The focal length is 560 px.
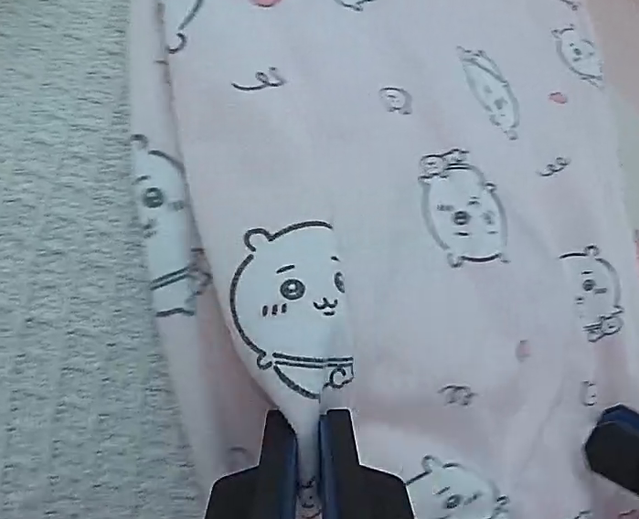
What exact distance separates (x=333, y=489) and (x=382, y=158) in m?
0.101

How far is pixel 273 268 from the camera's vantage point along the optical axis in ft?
0.428

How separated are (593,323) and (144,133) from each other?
0.189 meters

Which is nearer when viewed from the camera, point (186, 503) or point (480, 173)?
point (186, 503)

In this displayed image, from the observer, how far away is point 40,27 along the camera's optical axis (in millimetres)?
114

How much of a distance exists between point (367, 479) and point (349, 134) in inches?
3.87

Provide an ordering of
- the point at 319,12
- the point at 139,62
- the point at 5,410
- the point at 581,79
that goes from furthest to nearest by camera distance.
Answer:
the point at 581,79, the point at 319,12, the point at 139,62, the point at 5,410

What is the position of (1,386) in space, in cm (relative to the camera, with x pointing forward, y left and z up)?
(9.5, 6.2, -2.4)

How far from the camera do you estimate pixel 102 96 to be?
121 mm

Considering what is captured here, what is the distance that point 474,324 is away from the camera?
0.174 meters

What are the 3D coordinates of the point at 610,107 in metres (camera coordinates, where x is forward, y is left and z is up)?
(0.285, -0.167, 0.088)

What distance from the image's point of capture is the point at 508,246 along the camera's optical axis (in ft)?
0.634

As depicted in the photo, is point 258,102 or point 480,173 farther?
point 480,173

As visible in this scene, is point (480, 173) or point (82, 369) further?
point (480, 173)

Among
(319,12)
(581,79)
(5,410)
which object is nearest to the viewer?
(5,410)

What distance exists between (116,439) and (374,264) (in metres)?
0.082

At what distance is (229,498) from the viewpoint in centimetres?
9.3

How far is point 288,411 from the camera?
12.1cm

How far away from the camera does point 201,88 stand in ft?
0.437

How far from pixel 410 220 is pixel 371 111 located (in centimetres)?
3.6

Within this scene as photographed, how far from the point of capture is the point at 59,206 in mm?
110

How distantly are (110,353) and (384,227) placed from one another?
84mm

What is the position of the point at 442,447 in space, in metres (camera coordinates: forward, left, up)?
(0.153, -0.036, -0.054)
